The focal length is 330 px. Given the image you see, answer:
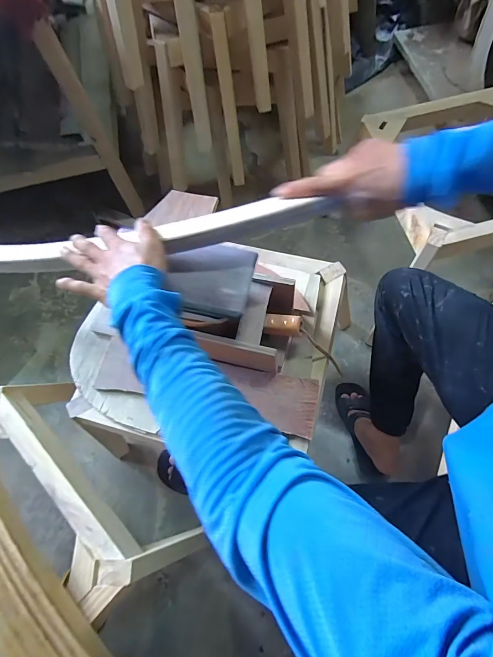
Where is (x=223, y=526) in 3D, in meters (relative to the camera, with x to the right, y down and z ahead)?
(-0.014, 0.139, 0.232)

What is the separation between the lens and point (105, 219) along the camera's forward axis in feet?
4.246

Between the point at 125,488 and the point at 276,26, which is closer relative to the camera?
the point at 276,26

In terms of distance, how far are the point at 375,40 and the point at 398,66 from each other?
22.7 cm

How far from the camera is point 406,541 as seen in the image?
189 millimetres

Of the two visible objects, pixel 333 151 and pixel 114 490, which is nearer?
pixel 114 490

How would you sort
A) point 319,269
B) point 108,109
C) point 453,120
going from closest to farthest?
point 319,269, point 453,120, point 108,109

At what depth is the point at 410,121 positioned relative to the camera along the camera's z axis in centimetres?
88.8

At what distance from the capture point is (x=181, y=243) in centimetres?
43.9

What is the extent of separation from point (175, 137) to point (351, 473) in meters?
1.162

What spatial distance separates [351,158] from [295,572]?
414 mm

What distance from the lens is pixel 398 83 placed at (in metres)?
1.547

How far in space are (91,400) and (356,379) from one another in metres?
0.705

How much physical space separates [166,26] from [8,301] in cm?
98.5

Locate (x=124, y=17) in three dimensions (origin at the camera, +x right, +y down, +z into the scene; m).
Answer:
(-0.268, -0.704, 0.765)

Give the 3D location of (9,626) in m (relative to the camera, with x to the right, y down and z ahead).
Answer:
(-0.319, 0.407, 0.468)

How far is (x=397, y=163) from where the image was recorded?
35.7cm

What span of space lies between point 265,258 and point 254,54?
511mm

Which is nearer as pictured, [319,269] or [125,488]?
[319,269]

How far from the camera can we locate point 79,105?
91.5cm

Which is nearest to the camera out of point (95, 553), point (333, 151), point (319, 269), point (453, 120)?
point (95, 553)

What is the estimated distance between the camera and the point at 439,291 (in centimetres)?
56.4

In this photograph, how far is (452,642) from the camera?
13.1cm
